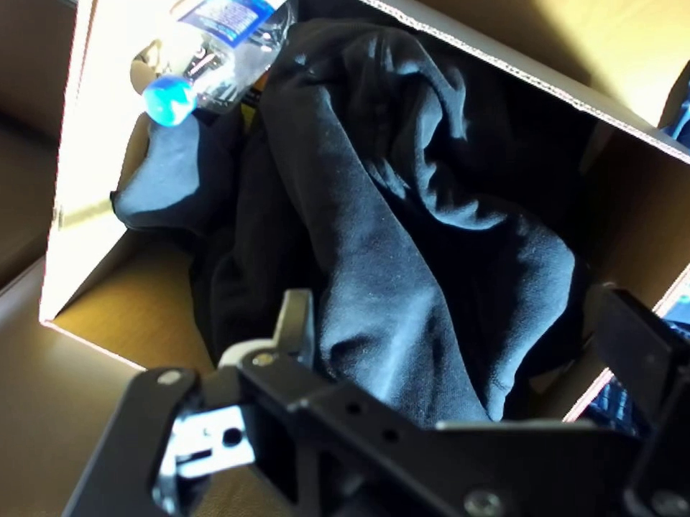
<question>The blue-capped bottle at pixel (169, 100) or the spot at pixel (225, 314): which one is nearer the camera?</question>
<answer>The blue-capped bottle at pixel (169, 100).</answer>
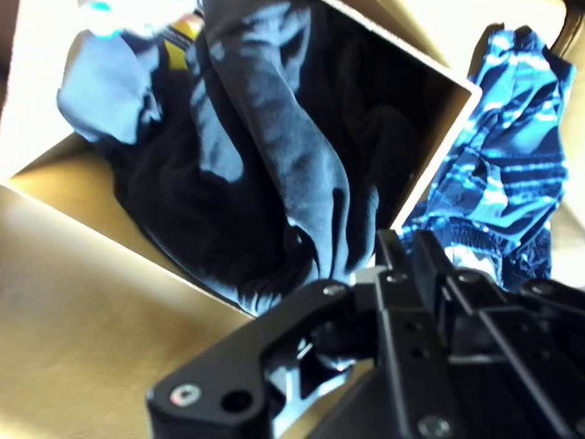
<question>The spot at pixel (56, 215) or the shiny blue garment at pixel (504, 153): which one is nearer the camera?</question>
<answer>The spot at pixel (56, 215).</answer>
